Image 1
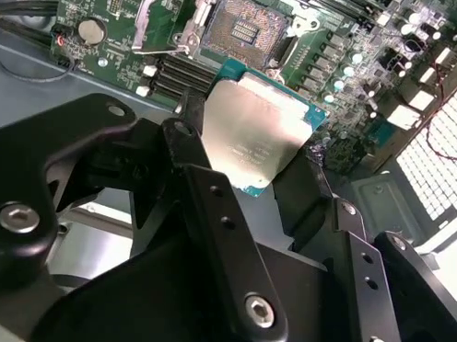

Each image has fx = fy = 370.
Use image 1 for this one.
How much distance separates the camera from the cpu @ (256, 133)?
14.2 cm.
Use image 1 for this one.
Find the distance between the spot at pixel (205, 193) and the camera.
8.4 cm.
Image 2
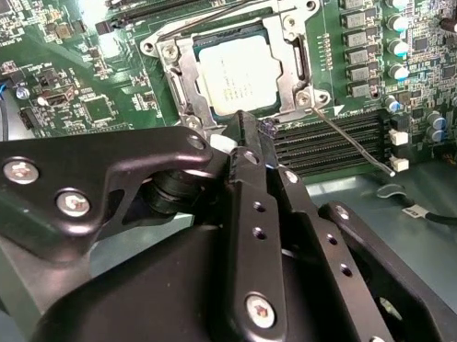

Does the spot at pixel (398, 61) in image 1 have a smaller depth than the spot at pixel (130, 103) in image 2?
No.
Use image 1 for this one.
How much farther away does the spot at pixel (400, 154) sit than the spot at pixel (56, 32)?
4.3 cm.
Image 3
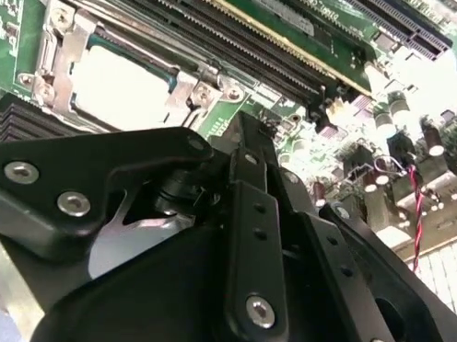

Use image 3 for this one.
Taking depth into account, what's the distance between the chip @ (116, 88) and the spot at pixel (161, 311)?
13.0 cm.
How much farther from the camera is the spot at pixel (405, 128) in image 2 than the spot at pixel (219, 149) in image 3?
9.0 cm.
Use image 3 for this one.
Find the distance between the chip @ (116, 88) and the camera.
17.0 cm.
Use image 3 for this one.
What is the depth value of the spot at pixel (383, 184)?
19.8 cm.
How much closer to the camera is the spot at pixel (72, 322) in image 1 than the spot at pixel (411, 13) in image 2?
14.2 cm.
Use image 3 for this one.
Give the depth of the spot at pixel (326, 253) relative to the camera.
8.7 cm.
